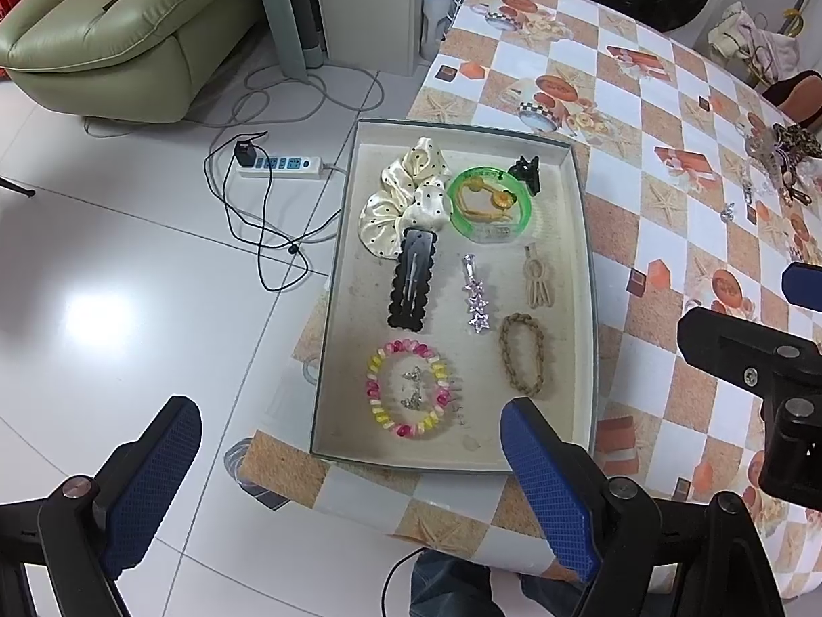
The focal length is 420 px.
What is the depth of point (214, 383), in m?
0.903
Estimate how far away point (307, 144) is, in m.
1.085
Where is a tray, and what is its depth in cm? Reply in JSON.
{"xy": [464, 443], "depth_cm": 29.3}
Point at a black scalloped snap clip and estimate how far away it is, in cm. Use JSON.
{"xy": [418, 244], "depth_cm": 32.9}
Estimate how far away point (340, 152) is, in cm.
106.9
